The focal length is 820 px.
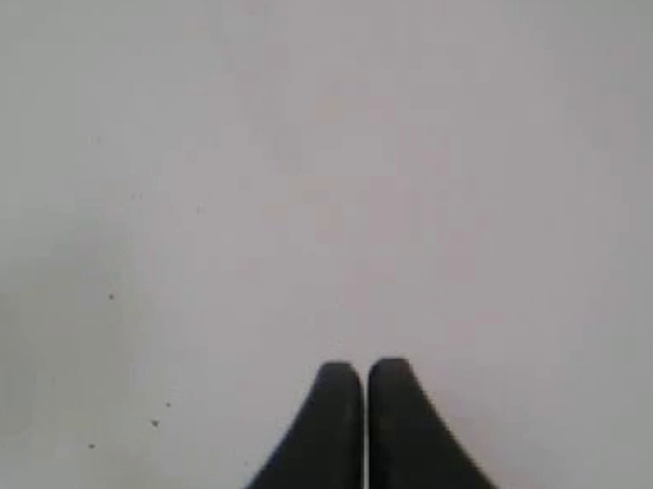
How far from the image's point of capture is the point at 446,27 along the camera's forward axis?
0.598 metres

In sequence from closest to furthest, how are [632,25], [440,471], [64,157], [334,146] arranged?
[440,471] < [632,25] < [334,146] < [64,157]

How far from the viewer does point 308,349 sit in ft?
2.394

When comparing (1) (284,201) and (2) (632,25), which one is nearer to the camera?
(2) (632,25)

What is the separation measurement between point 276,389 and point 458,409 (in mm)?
172

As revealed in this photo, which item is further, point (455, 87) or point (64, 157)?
point (64, 157)

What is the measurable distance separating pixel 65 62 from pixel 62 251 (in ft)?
0.622

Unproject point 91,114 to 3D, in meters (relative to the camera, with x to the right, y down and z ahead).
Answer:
(-0.217, -0.121, 0.770)

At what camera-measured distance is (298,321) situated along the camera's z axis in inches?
28.61

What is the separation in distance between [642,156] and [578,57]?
8.2cm

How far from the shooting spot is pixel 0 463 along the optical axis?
0.960 meters

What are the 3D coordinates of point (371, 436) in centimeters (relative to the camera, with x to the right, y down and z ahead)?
(0.6, 2.4, 10.3)

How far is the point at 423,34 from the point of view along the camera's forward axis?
0.608 meters

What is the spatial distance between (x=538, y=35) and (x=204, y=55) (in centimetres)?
28.3

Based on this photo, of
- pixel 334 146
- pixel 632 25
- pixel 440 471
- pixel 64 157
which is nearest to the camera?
pixel 440 471

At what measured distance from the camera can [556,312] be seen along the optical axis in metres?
0.624

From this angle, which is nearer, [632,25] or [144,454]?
[632,25]

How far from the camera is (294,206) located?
0.696 metres

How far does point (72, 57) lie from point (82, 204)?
0.458 feet

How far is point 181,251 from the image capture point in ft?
2.525

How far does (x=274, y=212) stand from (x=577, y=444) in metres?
0.306

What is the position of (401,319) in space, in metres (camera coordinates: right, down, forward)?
(0.062, 0.062, 0.681)

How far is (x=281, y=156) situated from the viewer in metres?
0.688
